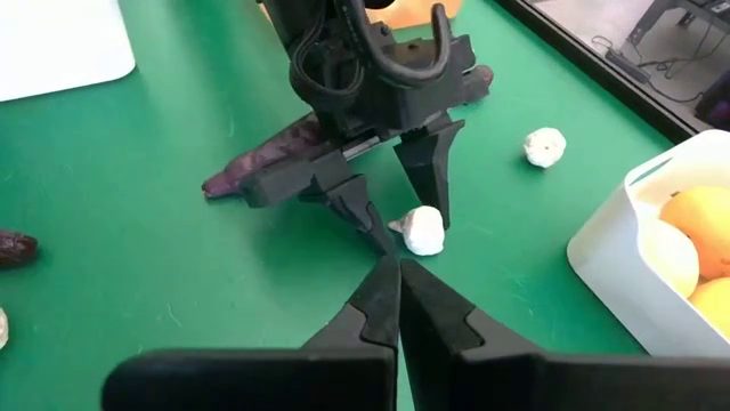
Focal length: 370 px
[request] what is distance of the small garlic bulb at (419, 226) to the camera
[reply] around 25.5 centimeters
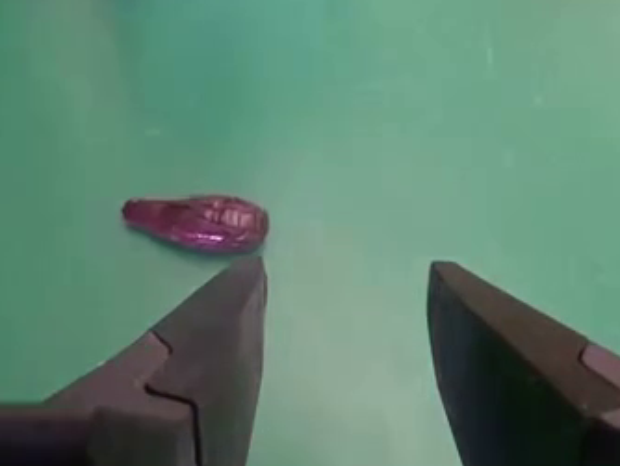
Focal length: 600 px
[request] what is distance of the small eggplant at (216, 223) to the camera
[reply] around 24.1 centimeters
